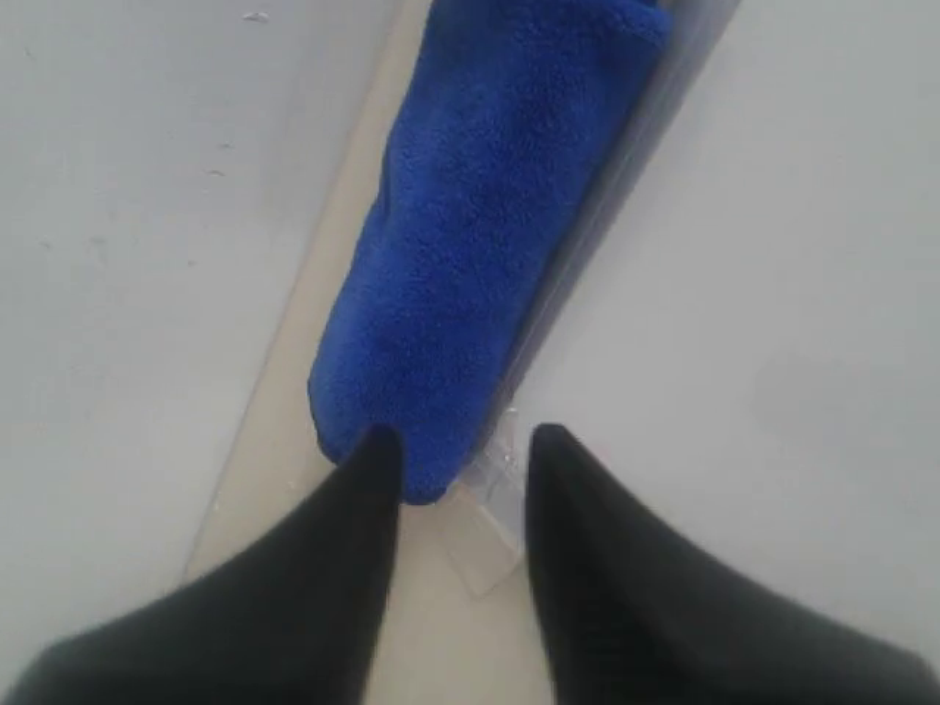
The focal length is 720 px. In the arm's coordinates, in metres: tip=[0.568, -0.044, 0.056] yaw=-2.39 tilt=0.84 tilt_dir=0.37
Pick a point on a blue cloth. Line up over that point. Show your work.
Blue cloth: pixel (523, 91)
Where the gripper would land: (703, 438)
Error right in the image ≈ -0.024 m
Error up in the image ≈ 0.078 m
Image right, in the arm's axes = (cos(yaw), sin(yaw)) = (cos(-2.39), sin(-2.39)) = (-0.731, -0.683)
Image up, in the arm's axes = (-sin(yaw), cos(yaw)) = (0.683, -0.731)
Move = error right × image right + error up × image up = -0.024 × (-0.731, -0.683) + 0.078 × (0.683, -0.731) = (0.071, -0.041) m
New position = tip + move = (0.568, -0.044) + (0.071, -0.041) = (0.639, -0.085) m
Distance to move = √(0.071² + (-0.041)²) = 0.082 m
Lined up already (within 0.02 m)? 0.082 ≥ 0.02, so no
